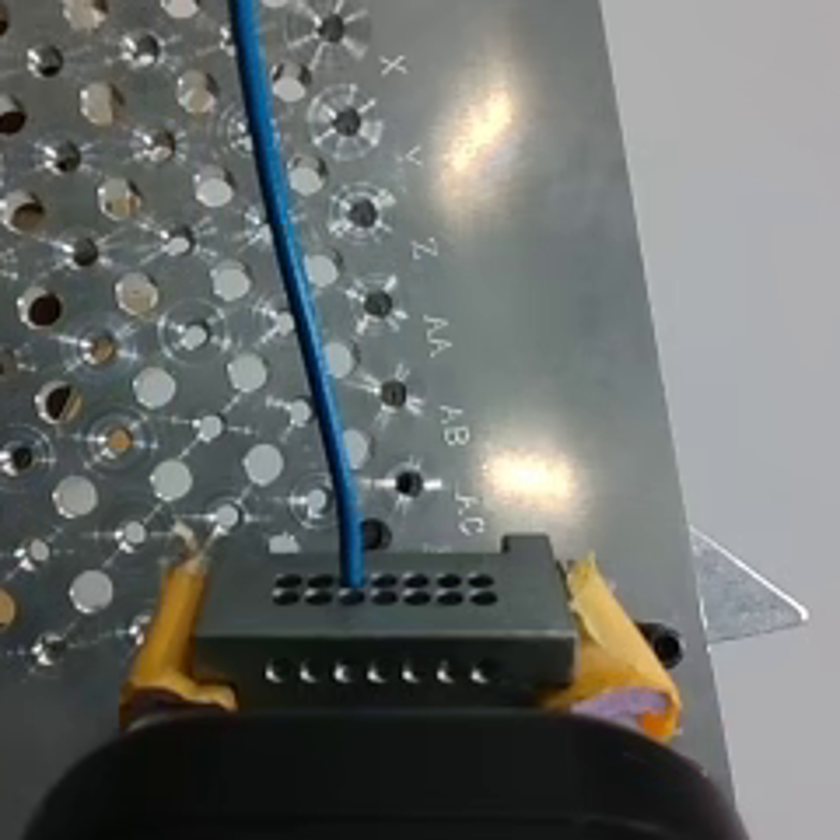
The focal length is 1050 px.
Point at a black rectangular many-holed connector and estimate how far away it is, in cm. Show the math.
Pixel: (453, 635)
Opposite edges: (195, 640), (569, 617)
Apparent size = sqrt((569 - 195)^2 + (640 - 617)^2) = 375 px
Physical size: about 4.1 cm
Depth = focal length * physical size / apparent size = 1050 * 4.1 / 375 = 11.5 cm
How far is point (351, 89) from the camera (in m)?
0.23
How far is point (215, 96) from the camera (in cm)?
22.5
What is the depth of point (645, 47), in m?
0.26
